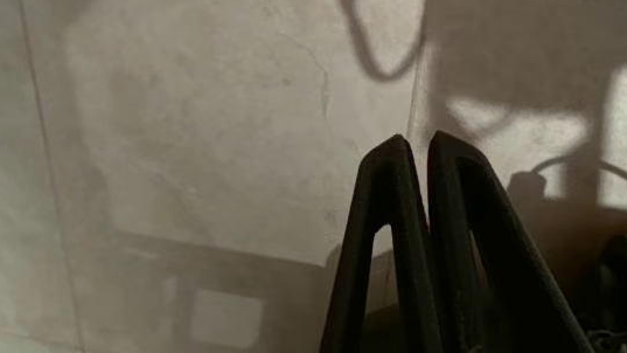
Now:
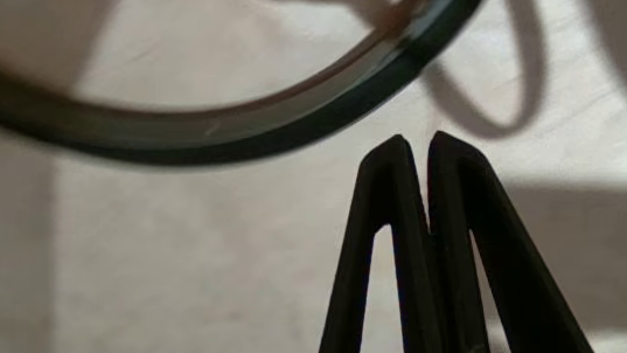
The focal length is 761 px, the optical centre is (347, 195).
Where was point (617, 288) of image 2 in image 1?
[535, 71]
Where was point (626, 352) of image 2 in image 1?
[538, 132]
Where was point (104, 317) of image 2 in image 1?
[195, 78]
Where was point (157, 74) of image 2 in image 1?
out of view
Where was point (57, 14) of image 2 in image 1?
out of view
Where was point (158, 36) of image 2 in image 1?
out of view
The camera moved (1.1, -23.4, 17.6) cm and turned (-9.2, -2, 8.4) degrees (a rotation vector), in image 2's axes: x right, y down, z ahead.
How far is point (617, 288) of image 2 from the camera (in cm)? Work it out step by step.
Match in image 1: (535, 71)
Lens distortion: small
Without the rotation = (535, 71) rotated by (9.2, 2, -8.4) degrees = (542, -90)
Parallax in y = -90 − 288 = -378 px
Pixels from centre = -90 − 195 = -285 px
Depth = (focal length × move down − pixels from centre × move ahead) / parallax = (761 × (-23.4) − (-285) × 17.6) / (-378) = (-17807.4 − (-5016)) / (-378) = -12791.4 / (-378) = 33.8 cm
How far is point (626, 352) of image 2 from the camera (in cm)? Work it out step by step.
Match in image 1: (538, 132)
Lens distortion: small
Without the rotation = (538, 132) rotated by (9.2, 2, -8.4) degrees = (552, -25)
Parallax in y = -25 − 352 = -377 px
Pixels from centre = -25 − 195 = -220 px
Depth = (focal length × move down − pixels from centre × move ahead) / parallax = (761 × (-23.4) − (-220) × 17.6) / (-377) = (-17807.4 − (-3872)) / (-377) = -13935.4 / (-377) = 37.0 cm
